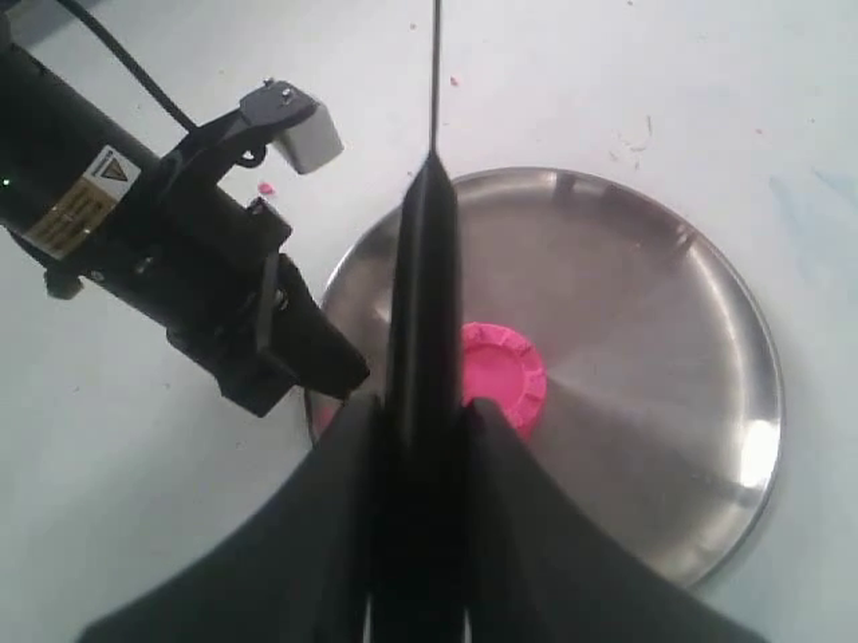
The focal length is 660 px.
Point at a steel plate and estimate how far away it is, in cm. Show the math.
Position in the image: (657, 434)
Opposite edges: (536, 169), (731, 548)
Span in the image = √((731 − 536)² + (548 − 169)²) = 426 px
Real span ≈ 25.2 cm
Depth = focal length × real span / span in the image = 660 × 25.2 / 426 = 39.0 cm
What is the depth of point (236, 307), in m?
0.274
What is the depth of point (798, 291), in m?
0.407
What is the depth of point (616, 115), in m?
0.482
